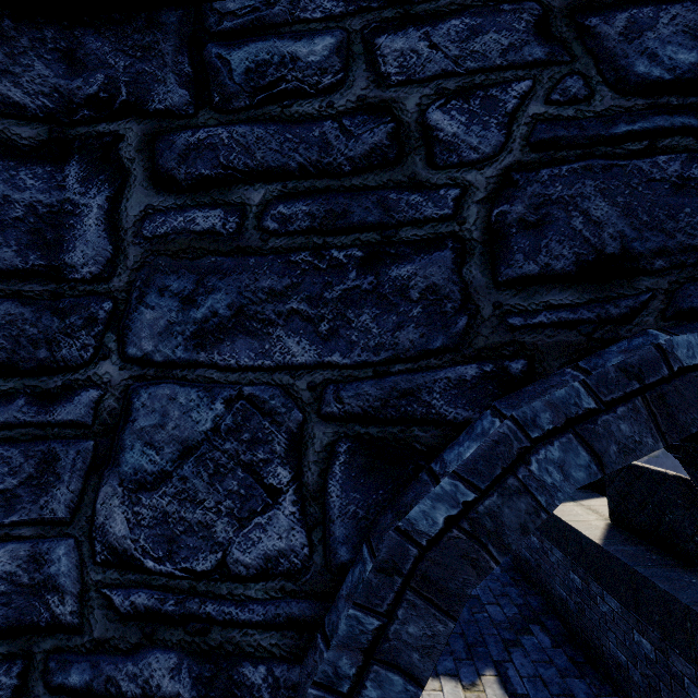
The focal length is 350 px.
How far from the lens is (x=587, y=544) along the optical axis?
4789 millimetres

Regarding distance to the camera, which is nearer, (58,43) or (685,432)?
(685,432)

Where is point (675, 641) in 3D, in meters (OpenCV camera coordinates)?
(3.18, 2.85, 3.40)

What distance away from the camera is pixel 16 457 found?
1.25 metres

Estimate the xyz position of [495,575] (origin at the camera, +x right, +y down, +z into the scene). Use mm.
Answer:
(2962, 4569, 7047)

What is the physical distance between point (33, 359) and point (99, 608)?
91cm

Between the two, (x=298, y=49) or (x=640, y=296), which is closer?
(x=640, y=296)

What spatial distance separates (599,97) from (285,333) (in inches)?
56.3

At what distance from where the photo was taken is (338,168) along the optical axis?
132 cm

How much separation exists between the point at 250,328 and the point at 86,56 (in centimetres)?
139

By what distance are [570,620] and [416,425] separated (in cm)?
647

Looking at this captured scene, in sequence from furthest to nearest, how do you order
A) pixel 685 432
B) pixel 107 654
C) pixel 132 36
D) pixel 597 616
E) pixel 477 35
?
pixel 597 616, pixel 132 36, pixel 477 35, pixel 107 654, pixel 685 432

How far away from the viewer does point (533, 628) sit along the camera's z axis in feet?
17.9

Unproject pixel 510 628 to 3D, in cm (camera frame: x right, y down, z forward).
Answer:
(254, 439, 548)

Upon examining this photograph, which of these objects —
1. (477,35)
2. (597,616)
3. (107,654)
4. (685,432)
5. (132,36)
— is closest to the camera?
(685,432)

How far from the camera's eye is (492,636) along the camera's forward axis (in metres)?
5.30

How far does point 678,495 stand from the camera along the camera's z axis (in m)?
4.06

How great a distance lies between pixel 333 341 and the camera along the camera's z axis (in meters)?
1.24

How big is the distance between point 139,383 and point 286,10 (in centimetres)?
160

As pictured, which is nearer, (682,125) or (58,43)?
(682,125)

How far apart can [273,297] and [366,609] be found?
3.43 feet

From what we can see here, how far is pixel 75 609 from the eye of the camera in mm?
1200

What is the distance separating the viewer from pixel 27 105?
55.2 inches
